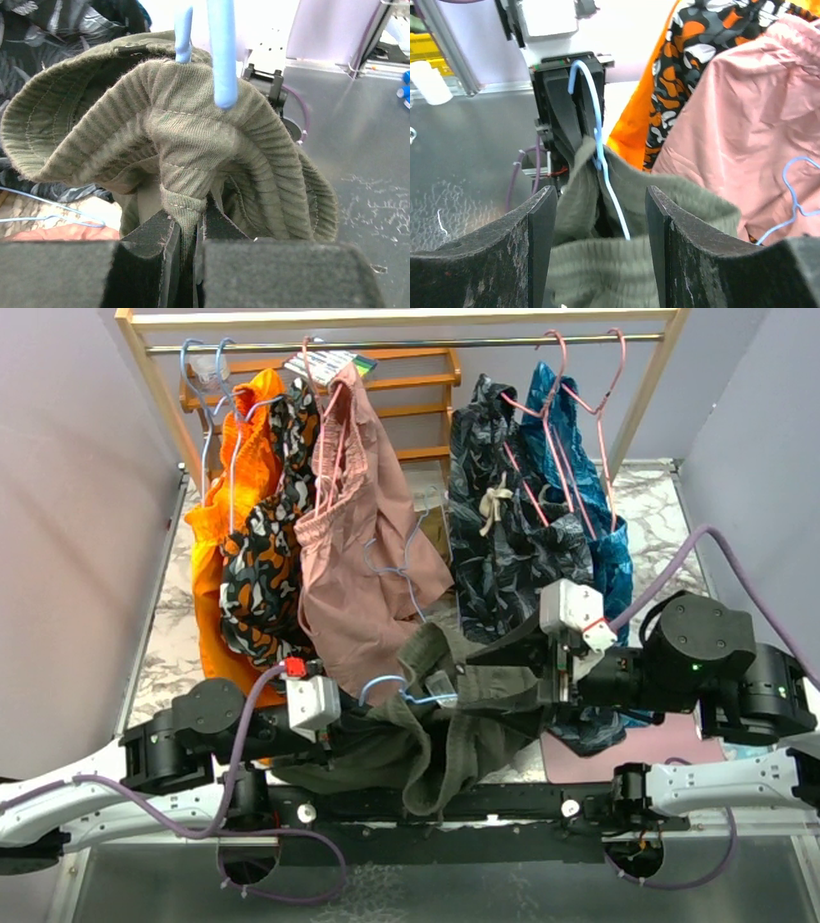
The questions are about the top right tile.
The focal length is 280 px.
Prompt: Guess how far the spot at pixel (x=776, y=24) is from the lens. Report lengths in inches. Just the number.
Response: 11.7

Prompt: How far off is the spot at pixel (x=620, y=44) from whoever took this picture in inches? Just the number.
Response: 29.1

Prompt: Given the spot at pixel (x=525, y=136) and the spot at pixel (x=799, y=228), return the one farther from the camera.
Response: spot at pixel (x=525, y=136)

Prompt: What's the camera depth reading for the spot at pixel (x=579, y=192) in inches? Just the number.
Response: 9.3

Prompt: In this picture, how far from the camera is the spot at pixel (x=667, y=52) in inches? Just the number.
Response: 16.0

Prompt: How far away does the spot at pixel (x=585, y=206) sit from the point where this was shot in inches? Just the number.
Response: 9.8

